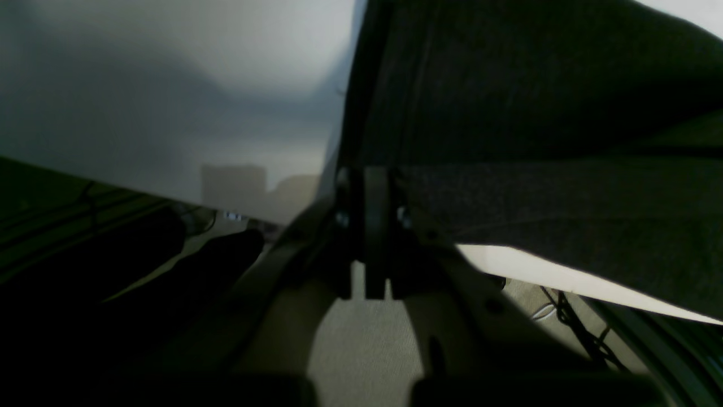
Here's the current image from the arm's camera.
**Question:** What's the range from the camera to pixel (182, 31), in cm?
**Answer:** 20.6 cm.

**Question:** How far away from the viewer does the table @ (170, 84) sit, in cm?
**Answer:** Roughly 21.8 cm.

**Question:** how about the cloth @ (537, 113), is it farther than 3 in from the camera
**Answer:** yes

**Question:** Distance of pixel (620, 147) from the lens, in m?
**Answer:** About 0.187 m from the camera.

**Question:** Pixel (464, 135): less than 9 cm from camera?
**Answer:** no

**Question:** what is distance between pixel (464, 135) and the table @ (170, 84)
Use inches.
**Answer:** roughly 8.2 in

